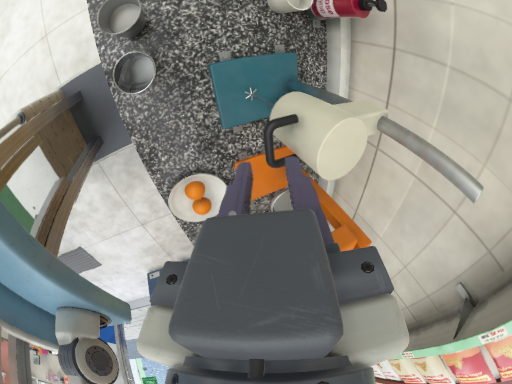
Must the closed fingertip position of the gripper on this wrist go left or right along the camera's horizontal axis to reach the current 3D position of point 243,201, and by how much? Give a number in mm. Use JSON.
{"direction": "left", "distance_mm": 18}

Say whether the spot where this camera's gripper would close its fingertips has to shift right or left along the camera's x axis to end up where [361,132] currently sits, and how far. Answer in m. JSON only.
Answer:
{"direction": "right", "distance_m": 0.120}

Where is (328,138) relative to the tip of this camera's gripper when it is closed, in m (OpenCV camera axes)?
(0.067, -0.037, 0.026)

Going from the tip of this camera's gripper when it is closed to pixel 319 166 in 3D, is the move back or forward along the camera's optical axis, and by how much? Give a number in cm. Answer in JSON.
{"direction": "forward", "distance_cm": 4.8}

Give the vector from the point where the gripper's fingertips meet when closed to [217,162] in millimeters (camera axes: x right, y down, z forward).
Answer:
(-126, -68, 403)

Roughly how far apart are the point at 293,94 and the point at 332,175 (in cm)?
13.2

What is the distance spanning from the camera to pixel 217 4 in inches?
11.34

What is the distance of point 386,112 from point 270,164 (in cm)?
22.7

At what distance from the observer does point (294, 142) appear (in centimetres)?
24.1

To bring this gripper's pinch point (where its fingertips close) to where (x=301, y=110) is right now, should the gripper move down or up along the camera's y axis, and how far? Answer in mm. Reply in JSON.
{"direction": "up", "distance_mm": 83}

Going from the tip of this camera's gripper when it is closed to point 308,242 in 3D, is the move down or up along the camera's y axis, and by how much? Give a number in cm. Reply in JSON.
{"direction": "down", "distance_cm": 3.2}

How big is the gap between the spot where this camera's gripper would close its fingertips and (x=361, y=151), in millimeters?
151

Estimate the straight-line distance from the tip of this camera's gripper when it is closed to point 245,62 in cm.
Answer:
37.2

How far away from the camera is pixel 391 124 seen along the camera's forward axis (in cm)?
24.3

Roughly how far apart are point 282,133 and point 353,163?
0.108 meters

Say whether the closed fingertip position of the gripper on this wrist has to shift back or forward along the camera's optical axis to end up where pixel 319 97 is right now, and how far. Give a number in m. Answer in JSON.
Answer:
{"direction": "forward", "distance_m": 0.209}

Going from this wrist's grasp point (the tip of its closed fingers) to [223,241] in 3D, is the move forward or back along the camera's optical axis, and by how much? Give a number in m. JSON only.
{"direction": "back", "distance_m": 0.123}

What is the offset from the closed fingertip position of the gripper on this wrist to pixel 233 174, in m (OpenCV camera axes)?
(-0.084, -0.036, 0.456)

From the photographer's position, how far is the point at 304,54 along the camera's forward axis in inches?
17.60

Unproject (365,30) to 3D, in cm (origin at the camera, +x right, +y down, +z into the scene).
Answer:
(29.4, -43.4, 33.4)
